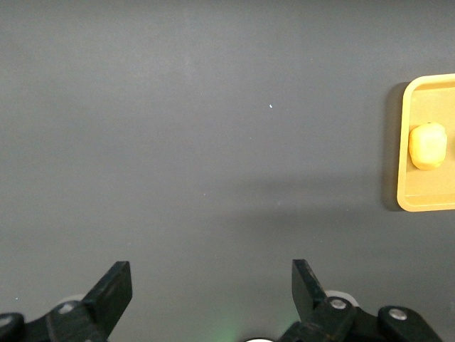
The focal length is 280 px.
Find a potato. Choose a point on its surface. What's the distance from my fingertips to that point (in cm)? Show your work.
Where the fingertips would meet: at (212, 278), depth ≈ 16.4 cm
Potato: at (428, 145), depth ≈ 50.7 cm
Forward = object depth − fingertip depth = 50.7 − 16.4 = 34.3 cm
Right of the fingertips ≈ 37.9 cm
Down from the fingertips ≈ -11.5 cm
Total distance = √(forward² + right² + down²) = √(34.3² + 37.9² + (-11.5)²) = 52.4 cm
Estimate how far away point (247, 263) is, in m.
0.622
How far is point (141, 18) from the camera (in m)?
0.513
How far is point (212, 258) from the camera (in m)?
0.621
